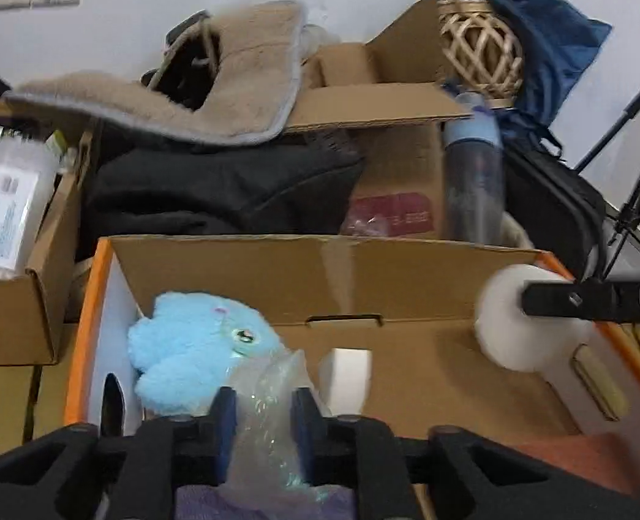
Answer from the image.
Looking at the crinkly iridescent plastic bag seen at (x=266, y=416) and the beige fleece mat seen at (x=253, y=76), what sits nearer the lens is the crinkly iridescent plastic bag.
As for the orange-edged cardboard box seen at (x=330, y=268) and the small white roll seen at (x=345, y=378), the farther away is the orange-edged cardboard box.
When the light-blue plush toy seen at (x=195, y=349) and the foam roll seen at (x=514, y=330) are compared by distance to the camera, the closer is the light-blue plush toy.
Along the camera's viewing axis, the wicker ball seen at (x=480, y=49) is 673mm out.
